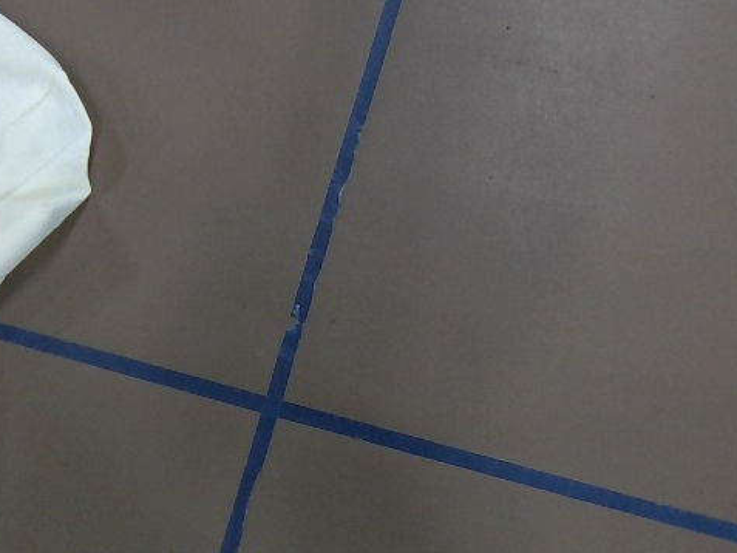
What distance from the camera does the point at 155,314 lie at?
0.440m

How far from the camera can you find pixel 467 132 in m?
0.438

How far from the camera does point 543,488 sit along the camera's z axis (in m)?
0.412

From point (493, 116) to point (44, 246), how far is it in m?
0.289

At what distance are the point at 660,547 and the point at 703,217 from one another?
19.5 centimetres

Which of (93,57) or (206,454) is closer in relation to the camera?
(206,454)

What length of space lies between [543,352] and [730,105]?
19.4 cm

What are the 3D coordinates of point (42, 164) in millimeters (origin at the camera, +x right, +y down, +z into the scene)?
(-203, -70, 456)

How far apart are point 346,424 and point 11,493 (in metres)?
0.199

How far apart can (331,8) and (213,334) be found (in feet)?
0.717

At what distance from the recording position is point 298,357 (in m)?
0.430

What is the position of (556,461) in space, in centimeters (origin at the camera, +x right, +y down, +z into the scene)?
(10.9, 10.7, 41.3)

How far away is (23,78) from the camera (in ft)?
1.522

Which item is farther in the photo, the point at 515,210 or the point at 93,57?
the point at 93,57

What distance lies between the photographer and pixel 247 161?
0.447 meters

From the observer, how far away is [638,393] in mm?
414

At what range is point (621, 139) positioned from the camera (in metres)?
0.431

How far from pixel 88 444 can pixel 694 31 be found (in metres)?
0.448

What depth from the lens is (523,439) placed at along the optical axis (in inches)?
16.36

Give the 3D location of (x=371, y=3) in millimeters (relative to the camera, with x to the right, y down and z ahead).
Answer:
(2, -175, 453)

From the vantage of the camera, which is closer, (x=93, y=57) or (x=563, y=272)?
(x=563, y=272)
